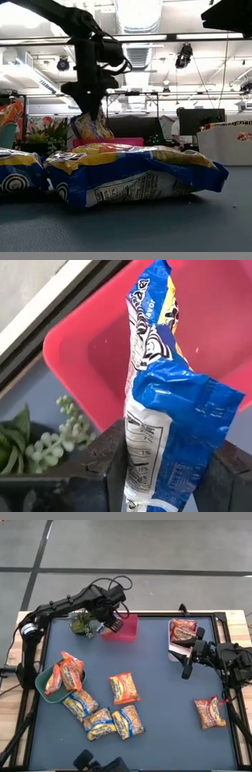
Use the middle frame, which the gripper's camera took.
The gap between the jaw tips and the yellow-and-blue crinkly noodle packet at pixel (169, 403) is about 48mm.
